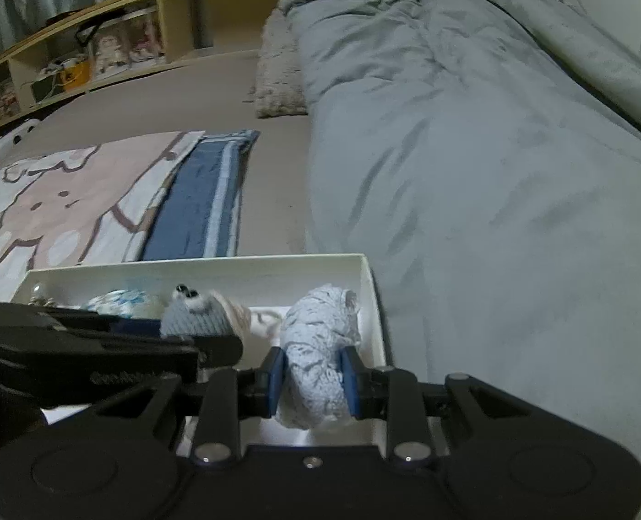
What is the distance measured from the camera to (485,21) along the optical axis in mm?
380

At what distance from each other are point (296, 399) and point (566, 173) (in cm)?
18.2

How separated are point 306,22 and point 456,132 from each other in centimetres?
45.1

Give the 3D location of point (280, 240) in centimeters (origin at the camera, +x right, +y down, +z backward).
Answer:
(-4.2, -2.1, -35.7)

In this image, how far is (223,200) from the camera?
15.16 inches

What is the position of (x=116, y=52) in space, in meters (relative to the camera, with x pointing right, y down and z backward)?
(-0.726, -0.756, -0.892)

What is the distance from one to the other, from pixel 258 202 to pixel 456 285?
29.3 cm

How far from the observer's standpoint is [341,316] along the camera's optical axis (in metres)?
0.136

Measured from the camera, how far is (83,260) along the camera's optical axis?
31.1cm

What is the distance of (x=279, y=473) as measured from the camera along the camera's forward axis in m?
0.050

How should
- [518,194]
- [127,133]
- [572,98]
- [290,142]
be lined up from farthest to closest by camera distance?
[127,133] > [290,142] > [572,98] > [518,194]

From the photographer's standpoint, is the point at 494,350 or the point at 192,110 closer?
the point at 494,350

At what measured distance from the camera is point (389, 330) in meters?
0.197

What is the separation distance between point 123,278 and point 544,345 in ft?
0.930

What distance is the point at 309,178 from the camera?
1.182ft

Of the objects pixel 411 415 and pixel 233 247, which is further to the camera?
pixel 233 247

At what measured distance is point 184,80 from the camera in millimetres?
795

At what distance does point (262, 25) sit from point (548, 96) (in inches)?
43.38

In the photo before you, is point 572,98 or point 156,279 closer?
point 156,279

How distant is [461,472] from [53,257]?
17.45 inches

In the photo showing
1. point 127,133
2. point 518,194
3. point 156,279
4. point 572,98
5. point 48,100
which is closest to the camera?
point 518,194

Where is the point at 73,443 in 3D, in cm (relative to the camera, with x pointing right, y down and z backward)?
(-4.8, 3.6, -4.6)

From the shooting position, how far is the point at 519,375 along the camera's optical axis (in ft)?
0.356
